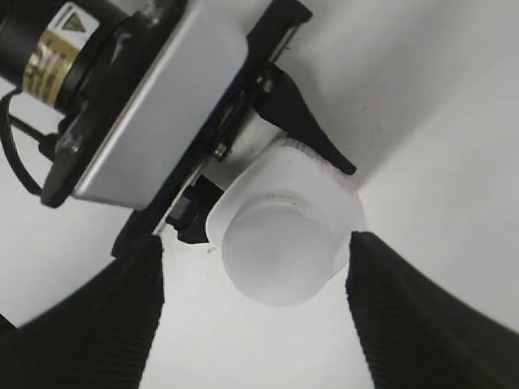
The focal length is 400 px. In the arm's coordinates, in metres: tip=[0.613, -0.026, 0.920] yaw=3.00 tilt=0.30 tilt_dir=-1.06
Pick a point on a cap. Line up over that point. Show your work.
Cap: at (280, 255)
Spot straight below the gripper: (264, 247)
Offset right in the image ~ 0.006 m
Offset up in the image ~ -0.003 m
Image right, in the arm's axes = (cos(yaw), sin(yaw)) = (cos(3.00), sin(3.00)) = (-0.990, 0.141)
Image up, in the arm's axes = (-sin(yaw), cos(yaw)) = (-0.141, -0.990)
Move = offset right * image right + offset up * image up = 0.006 * (-0.990, 0.141) + (-0.003) * (-0.141, -0.990) = (-0.006, 0.004) m
New position = tip + move = (0.613, -0.026) + (-0.006, 0.004) = (0.607, -0.022) m
Distance to move = sqrt((-0.006)**2 + 0.004**2) = 0.007 m
Lined up before the move (within 0.02 m)? 0.007 < 0.02, so yes
